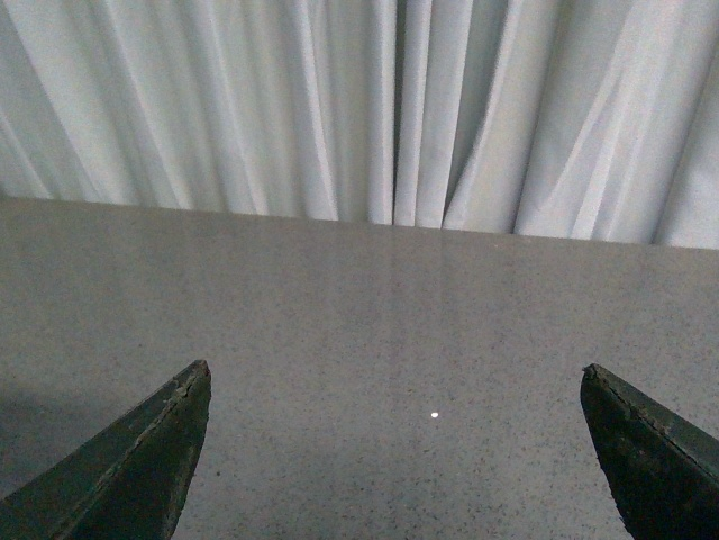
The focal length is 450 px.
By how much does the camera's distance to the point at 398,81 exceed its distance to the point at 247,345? 0.113 m
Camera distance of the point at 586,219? 0.597 m
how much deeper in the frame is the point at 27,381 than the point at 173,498 0.337 m
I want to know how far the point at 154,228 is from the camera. 0.686 m
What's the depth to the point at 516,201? 0.633 m
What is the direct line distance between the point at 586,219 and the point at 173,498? 0.627 m
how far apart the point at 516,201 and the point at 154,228 0.541 m
